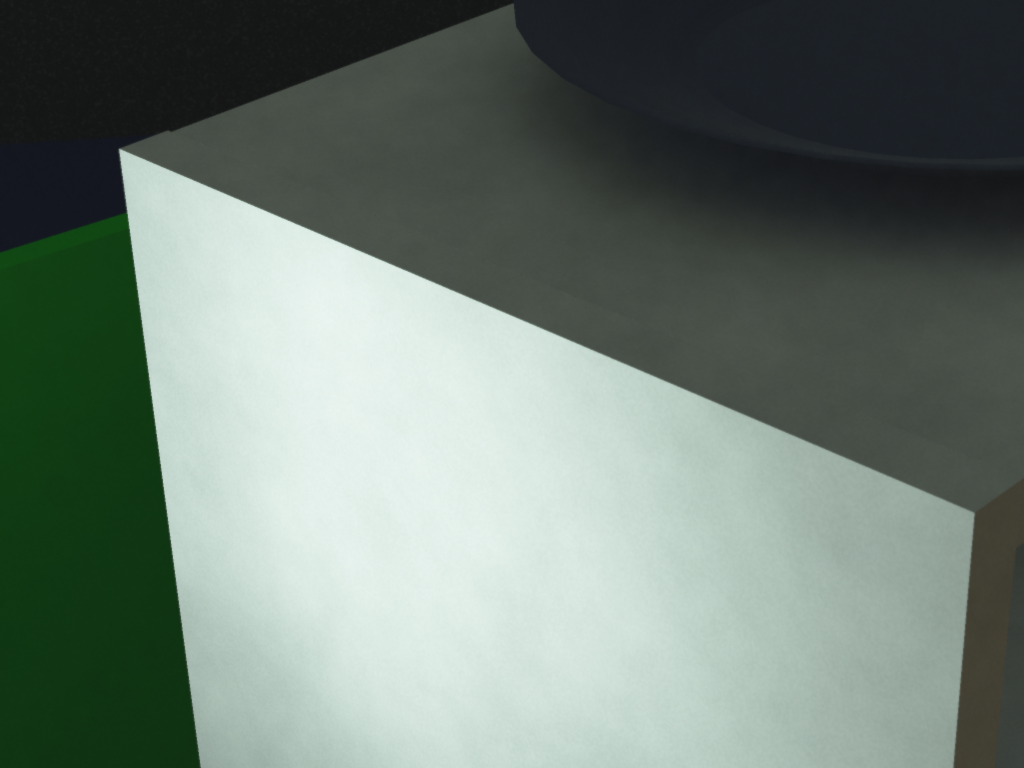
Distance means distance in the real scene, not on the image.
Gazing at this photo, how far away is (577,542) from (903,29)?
21.0 cm

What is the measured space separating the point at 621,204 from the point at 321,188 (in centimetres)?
7.7

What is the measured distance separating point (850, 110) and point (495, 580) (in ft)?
0.520

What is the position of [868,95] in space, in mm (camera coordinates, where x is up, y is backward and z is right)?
(77, -583, 95)

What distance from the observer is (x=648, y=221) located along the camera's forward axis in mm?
528

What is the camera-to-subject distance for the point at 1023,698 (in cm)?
61.0

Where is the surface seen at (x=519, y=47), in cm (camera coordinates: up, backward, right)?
(9.8, -63.5, 0.2)

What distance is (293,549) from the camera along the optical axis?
59.1 cm

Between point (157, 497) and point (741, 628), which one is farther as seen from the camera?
point (157, 497)

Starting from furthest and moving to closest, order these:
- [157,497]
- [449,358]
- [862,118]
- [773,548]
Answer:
[157,497], [862,118], [449,358], [773,548]

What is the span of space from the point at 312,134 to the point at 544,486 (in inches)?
5.36

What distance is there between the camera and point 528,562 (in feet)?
1.695

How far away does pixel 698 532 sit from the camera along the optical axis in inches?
18.46

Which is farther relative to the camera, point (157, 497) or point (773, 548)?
point (157, 497)

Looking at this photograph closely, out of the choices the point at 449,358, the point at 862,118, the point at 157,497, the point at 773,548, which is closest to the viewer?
the point at 773,548

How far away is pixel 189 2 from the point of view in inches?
134.39

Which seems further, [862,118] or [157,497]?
[157,497]

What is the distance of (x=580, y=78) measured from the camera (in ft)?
1.807

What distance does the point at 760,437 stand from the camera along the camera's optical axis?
0.444m

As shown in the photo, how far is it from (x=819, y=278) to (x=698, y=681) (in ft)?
0.314

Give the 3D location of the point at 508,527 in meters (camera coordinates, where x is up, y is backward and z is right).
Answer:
(-0.034, -0.517, -0.001)

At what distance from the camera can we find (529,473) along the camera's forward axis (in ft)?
1.652

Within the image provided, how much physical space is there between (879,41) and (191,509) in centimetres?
23.7
